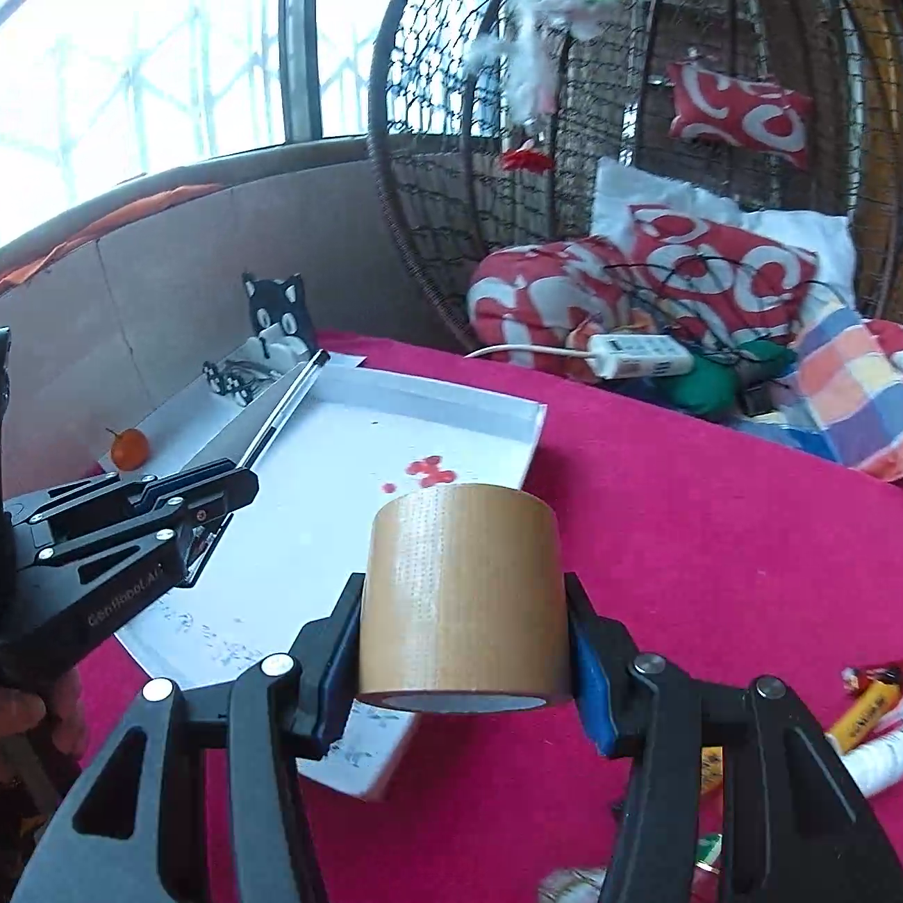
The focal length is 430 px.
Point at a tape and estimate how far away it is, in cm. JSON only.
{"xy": [465, 606], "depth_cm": 8.1}
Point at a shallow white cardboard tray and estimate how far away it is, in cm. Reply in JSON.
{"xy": [279, 569], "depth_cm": 27.9}
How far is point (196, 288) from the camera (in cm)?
43.6
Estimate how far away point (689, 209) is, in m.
0.671
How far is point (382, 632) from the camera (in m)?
0.084
